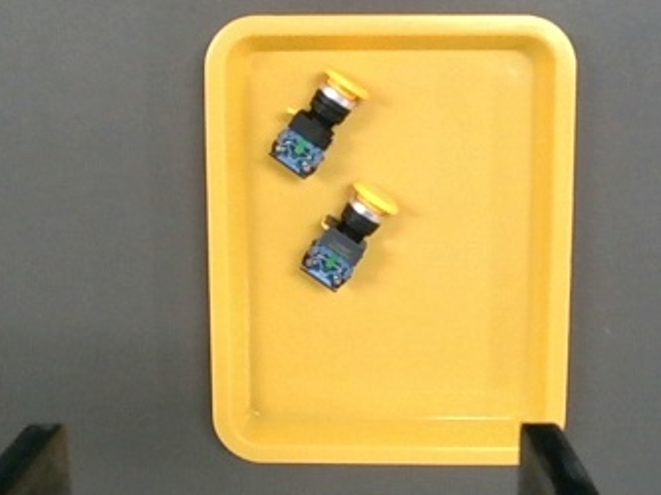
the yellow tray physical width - 26.7 centimeters
